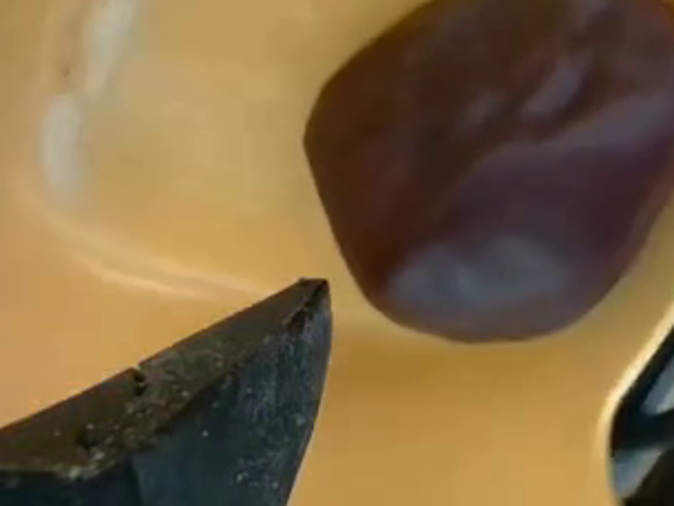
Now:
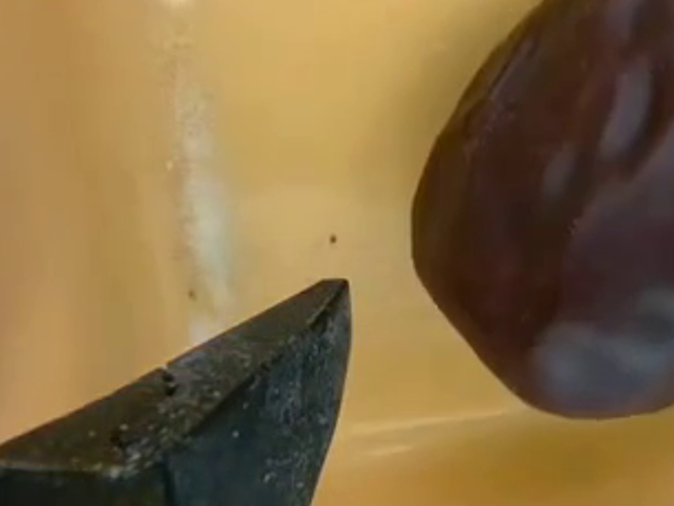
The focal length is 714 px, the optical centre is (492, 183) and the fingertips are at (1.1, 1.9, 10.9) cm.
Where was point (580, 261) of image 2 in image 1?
[469, 192]
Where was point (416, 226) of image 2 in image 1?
[322, 104]
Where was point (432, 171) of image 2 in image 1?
[357, 65]
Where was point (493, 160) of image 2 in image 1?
[425, 79]
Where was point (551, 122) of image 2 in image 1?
[490, 69]
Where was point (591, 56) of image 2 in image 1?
[545, 31]
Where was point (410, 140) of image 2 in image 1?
[347, 26]
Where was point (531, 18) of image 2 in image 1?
out of view
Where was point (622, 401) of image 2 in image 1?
[438, 315]
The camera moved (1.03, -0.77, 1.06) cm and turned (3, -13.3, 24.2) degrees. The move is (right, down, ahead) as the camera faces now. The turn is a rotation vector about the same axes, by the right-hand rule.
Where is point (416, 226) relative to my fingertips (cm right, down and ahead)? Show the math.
Match in image 1: (322, 104)
Lens distortion: small
With the camera's turn undone = (322, 104) rotated by (-3, 13.3, -24.2) degrees = (477, 183)
Parallax in x = 477 − 416 = 61 px
Pixels from centre = 477 − 492 = -15 px
Depth = (focal length × move right − pixels from centre × move ahead) / parallax = (714 × 1.03 − (-15) × 1.06) / 61 = (735.42 − (-15.9)) / 61 = 751.32 / 61 = 12.3 cm
Right of the camera = (x − centre x) × depth / focal length = (416 − 492) × 12.3 / 714 = -1.3 cm
Down from the camera = (y − centre y) × depth / focal length = (226 − 183) × 12.3 / 714 = 0.7 cm
Offset = (right, down, depth) − fingertips = (-1.3, 0.7, 12.3) − (1.1, 1.9, 10.9) = (-2.4, -1.2, 1.4) cm
Between the fingers? no
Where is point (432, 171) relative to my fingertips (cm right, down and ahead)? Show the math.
Match in image 1: (357, 65)
Lens distortion: small
With the camera's turn undone = (357, 65) rotated by (-3, 13.3, -24.2) degrees = (492, 134)
Parallax in x = 492 − 432 = 60 px
Pixels from centre = 492 − 492 = 0 px
Depth = (focal length × move right − pixels from centre × move ahead) / parallax = (714 × 1.03 − 0 × 1.06) / 60 = (735.42 − 0) / 60 = 735.42 / 60 = 12.3 cm
Right of the camera = (x − centre x) × depth / focal length = (432 − 492) × 12.3 / 714 = -1.0 cm
Down from the camera = (y − centre y) × depth / focal length = (171 − 183) × 12.3 / 714 = -0.2 cm
Offset = (right, down, depth) − fingertips = (-1.0, -0.2, 12.3) − (1.1, 1.9, 10.9) = (-2.1, -2.1, 1.4) cm
Between the fingers? no
